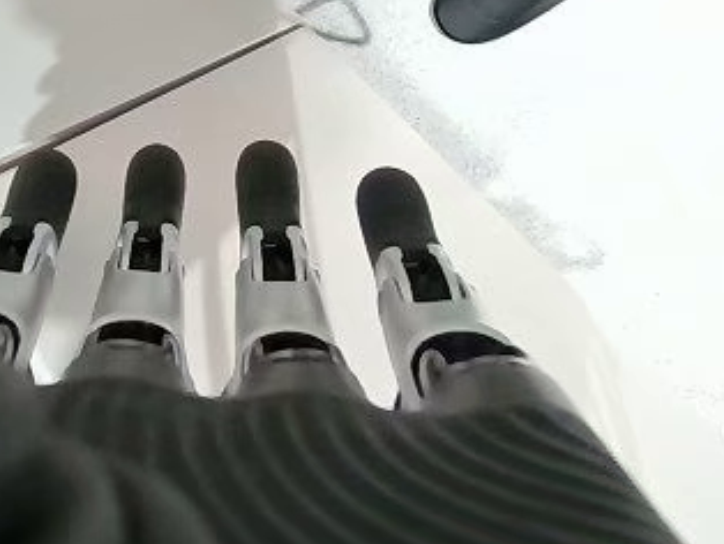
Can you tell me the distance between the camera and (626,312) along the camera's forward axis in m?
0.605

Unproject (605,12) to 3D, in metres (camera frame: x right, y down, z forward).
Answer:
(0.165, -0.184, 0.531)

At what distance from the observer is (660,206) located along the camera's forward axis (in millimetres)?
577

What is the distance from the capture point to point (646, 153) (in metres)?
0.564

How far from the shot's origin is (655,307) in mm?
603

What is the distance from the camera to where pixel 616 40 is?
53.8 cm

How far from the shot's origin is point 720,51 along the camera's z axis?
539mm

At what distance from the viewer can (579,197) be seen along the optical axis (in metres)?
0.576

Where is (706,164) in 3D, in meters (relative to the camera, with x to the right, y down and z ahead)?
(0.233, -0.079, 0.566)

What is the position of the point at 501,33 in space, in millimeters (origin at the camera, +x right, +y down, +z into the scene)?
(98, -173, 527)

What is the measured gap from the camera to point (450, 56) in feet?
1.782

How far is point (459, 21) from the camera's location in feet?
1.722
